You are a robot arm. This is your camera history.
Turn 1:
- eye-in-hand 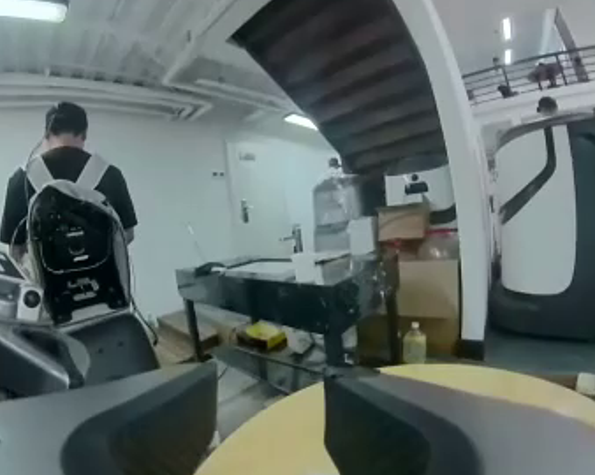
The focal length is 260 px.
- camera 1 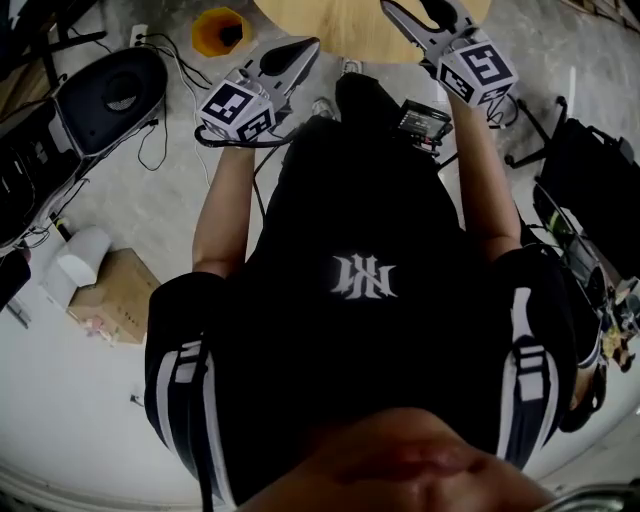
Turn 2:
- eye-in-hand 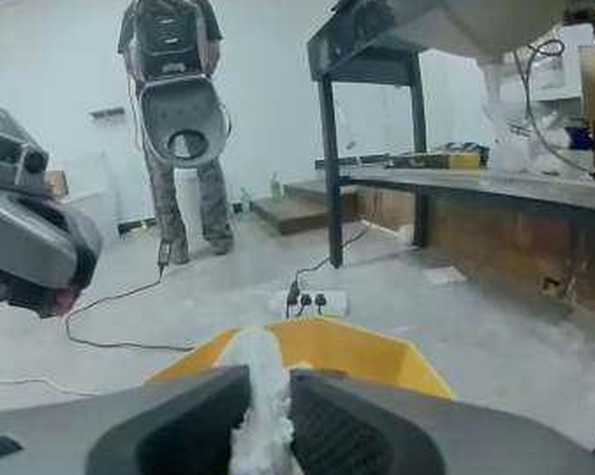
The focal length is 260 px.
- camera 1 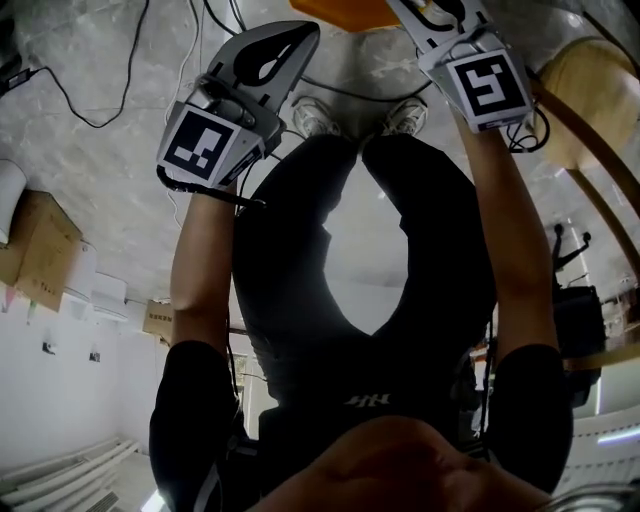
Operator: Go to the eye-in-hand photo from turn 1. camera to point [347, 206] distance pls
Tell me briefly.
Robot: About 2.22 m from the camera.
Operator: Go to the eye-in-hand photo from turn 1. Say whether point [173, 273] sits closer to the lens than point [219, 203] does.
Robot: Yep
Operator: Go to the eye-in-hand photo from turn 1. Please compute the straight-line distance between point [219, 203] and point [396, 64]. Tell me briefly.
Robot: Somewhere around 2.44 m.
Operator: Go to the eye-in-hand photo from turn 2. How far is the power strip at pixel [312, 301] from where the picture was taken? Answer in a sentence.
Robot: I'd estimate 0.74 m.
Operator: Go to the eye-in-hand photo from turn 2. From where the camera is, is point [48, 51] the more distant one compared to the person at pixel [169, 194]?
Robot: Yep
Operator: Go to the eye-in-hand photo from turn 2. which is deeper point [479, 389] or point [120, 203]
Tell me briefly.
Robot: Farther: point [120, 203]
